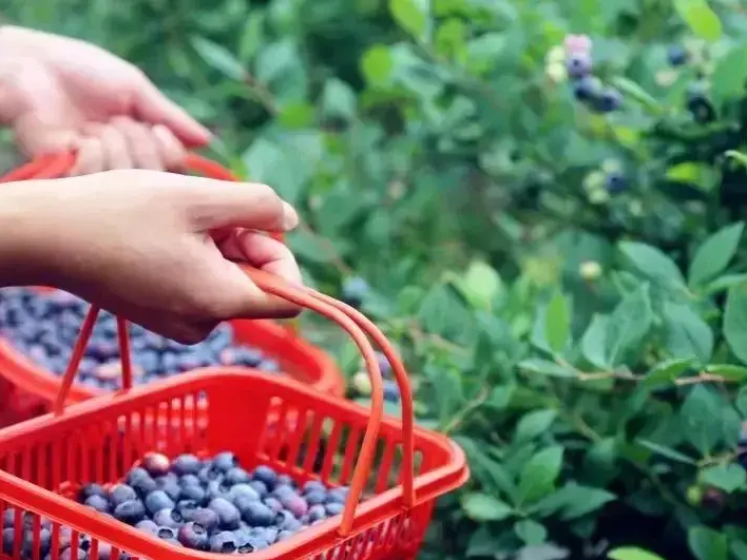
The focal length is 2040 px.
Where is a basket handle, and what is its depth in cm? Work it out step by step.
Pixel: (368, 356)
Edges: (92, 312), (413, 411)
Size in the image = √((413 - 92)² + (411 - 312)²) = 336 px
Physical size ≈ 13.3 cm
Distance from the camera = focal length · physical size / size in the image = 2040 · 13.3 / 336 = 80.8 cm
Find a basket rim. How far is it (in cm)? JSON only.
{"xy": [185, 556], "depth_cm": 76.6}
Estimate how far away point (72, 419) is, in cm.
88.4
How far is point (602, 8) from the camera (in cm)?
121.3
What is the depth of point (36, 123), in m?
1.06
